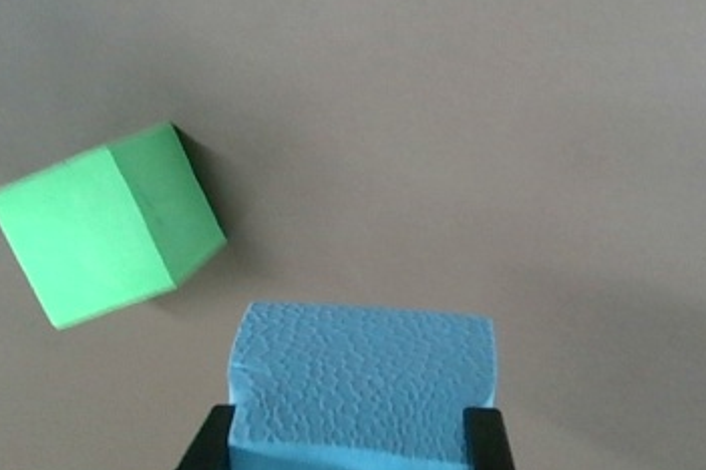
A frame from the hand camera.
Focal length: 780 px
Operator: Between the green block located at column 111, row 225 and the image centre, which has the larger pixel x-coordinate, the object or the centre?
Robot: The centre
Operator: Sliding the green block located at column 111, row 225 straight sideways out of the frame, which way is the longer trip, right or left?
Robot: Right
